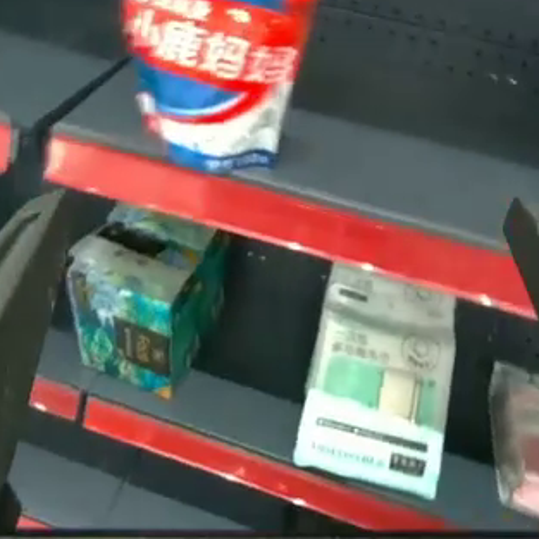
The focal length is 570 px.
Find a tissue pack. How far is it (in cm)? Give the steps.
Pixel: (372, 427)
Edges: (312, 365), (449, 394)
Size in the image = √((449 - 312)² + (394 - 365)²) = 140 px
Actual size ≈ 16.8 cm
Distance from the camera = focal length × actual size / size in the image = 570 × 16.8 / 140 = 68.4 cm
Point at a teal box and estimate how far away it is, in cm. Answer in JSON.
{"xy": [145, 271], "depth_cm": 61.8}
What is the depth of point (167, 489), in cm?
95.6
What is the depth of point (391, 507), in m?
0.65
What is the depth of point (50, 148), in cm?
46.9
